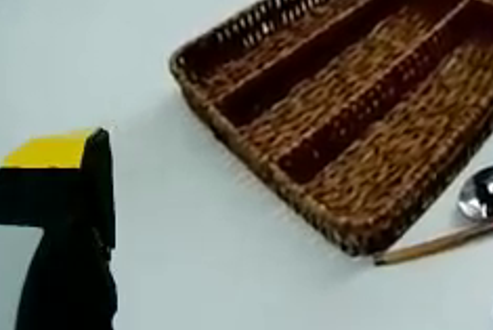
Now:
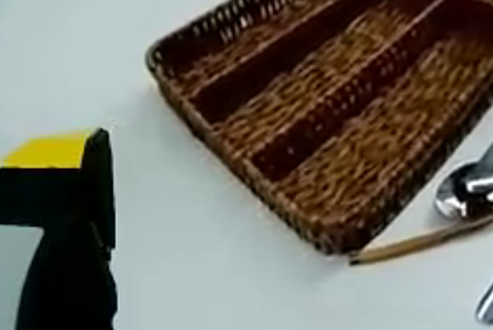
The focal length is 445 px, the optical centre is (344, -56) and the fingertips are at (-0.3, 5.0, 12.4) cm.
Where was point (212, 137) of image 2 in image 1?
[238, 141]
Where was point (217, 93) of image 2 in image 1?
[242, 98]
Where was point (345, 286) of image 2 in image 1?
[368, 286]
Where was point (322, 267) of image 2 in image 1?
[347, 268]
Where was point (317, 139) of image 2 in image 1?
[341, 143]
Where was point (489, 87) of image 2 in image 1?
out of view
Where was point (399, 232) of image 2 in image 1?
[423, 233]
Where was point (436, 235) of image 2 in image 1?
[458, 235]
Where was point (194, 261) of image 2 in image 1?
[218, 263]
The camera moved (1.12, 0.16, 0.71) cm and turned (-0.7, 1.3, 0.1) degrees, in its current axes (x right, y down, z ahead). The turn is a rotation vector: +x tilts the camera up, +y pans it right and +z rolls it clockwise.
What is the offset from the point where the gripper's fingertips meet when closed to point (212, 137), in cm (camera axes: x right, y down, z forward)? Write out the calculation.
In image 1: (238, 141)
Lens distortion: too large to triangulate
Estimated depth ~ 29.0 cm
Right of the camera ~ -9.6 cm
Down from the camera ~ 13.9 cm
Offset = (right, down, depth) - fingertips = (-9.6, 13.9, 29.0) - (-0.3, 5.0, 12.4) = (-9.3, 8.9, 16.6) cm
If I closed now, would that point be between the fingertips? no
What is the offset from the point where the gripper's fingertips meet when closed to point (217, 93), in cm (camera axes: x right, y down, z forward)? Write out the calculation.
In image 1: (242, 98)
Lens distortion: too large to triangulate
Estimated depth ~ 35.3 cm
Right of the camera ~ -10.9 cm
Down from the camera ~ 12.7 cm
Offset = (right, down, depth) - fingertips = (-10.9, 12.7, 35.3) - (-0.3, 5.0, 12.4) = (-10.6, 7.7, 22.9) cm
If I closed now, would that point be between the fingertips? no
